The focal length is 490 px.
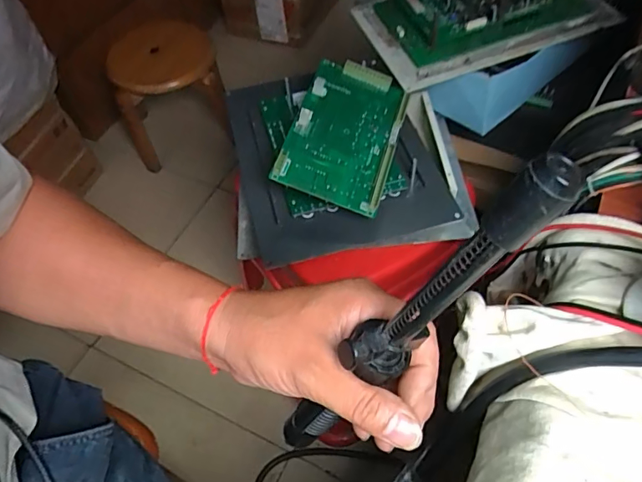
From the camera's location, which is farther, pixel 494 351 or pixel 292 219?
pixel 292 219

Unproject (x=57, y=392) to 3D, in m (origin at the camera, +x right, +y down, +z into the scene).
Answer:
(-0.220, 0.127, 0.407)

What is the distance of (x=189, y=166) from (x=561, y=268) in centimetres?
110.9

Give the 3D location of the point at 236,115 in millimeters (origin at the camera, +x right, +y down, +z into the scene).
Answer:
(-115, -171, 663)

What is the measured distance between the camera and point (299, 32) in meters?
1.435

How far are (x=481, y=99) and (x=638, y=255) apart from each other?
15.81 inches

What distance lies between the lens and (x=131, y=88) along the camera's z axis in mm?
1094

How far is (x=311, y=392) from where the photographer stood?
0.254 metres

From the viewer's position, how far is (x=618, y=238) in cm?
34.5

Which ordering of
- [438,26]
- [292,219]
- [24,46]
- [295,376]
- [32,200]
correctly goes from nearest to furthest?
[295,376]
[32,200]
[292,219]
[438,26]
[24,46]

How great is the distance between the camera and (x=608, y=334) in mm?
302

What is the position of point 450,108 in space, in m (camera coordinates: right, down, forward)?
(0.187, -0.190, 0.700)

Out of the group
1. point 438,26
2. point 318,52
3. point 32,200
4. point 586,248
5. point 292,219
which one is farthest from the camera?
point 318,52

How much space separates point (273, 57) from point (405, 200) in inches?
45.24

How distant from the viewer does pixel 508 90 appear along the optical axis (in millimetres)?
673

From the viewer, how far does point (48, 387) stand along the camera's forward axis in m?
0.406

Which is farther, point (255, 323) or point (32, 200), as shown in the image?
point (32, 200)

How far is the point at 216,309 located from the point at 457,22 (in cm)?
54.9

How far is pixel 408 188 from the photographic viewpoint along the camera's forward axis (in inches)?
22.34

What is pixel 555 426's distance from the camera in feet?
0.939

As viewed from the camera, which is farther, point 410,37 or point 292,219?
point 410,37

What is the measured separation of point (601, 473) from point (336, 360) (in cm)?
15.9

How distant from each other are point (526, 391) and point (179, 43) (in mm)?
1073
